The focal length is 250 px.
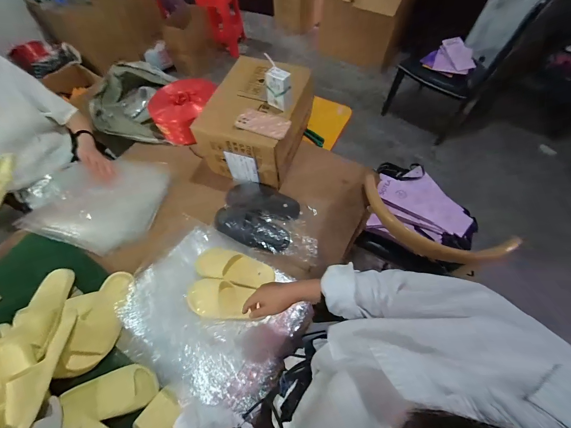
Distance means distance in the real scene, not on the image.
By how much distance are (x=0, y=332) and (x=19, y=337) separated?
0.241ft

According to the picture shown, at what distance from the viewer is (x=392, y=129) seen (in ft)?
5.472

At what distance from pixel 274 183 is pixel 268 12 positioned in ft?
7.264

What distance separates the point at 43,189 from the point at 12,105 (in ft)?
1.212

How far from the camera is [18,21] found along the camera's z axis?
1.604 meters

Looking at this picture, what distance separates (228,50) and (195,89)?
4.357 feet

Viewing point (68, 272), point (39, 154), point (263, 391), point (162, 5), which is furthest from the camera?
point (162, 5)

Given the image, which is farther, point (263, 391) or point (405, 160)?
point (405, 160)

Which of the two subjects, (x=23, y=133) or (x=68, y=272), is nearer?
(x=68, y=272)

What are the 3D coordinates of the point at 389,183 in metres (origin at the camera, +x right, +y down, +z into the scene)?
(0.420, -0.125, 1.024)

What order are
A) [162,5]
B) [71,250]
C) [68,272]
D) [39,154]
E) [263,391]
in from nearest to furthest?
[263,391] → [68,272] → [71,250] → [39,154] → [162,5]

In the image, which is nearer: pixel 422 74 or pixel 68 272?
pixel 68 272

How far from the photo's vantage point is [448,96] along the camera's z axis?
1572mm

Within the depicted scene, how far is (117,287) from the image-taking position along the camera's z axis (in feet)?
2.373

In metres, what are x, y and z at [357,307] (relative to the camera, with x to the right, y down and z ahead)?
(0.128, 0.166, 0.451)

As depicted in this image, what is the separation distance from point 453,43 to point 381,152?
672 millimetres

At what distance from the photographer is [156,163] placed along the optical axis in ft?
3.341

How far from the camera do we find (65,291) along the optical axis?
72.1 centimetres

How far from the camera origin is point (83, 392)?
590mm

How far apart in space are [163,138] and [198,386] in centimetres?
85.7

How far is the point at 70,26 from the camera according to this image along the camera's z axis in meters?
1.625

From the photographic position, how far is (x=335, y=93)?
1.806 m

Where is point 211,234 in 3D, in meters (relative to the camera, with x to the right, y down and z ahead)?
(-0.238, 0.066, 0.819)
